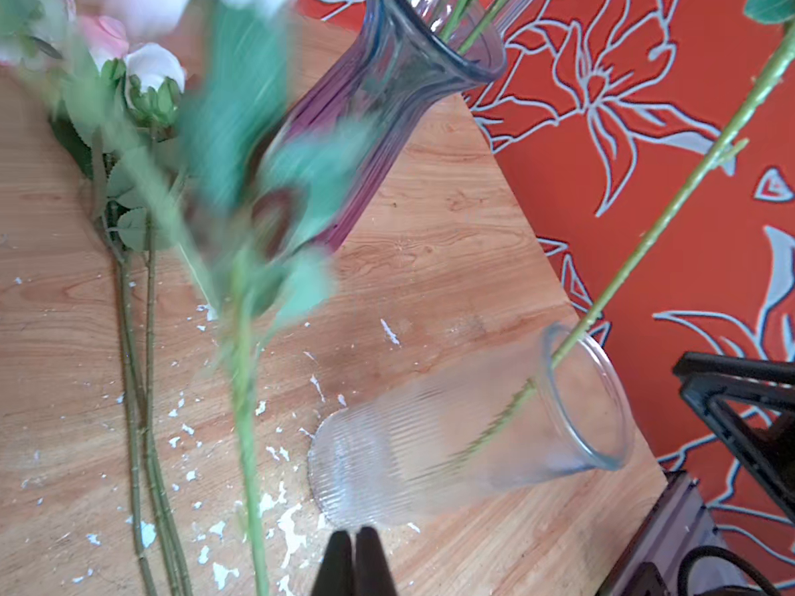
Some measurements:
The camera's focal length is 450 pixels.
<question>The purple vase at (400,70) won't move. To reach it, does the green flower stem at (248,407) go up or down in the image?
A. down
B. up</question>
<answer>B</answer>
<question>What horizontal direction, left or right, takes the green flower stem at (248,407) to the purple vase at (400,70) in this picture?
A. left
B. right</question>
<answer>B</answer>
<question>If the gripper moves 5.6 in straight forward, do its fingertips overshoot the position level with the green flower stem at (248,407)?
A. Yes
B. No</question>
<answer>B</answer>
